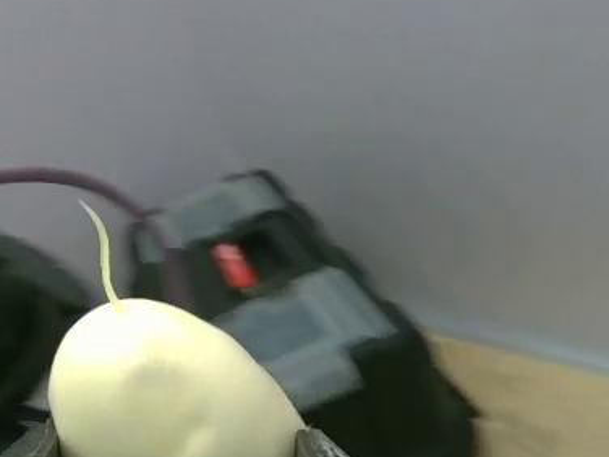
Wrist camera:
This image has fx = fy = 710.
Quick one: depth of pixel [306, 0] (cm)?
69.3cm
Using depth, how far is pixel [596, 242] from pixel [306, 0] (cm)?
33.8cm
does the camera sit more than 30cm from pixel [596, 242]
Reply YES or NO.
YES
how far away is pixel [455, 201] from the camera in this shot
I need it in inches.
27.6in
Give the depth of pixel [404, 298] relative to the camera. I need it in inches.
32.3in
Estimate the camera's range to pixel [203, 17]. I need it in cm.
81.0cm
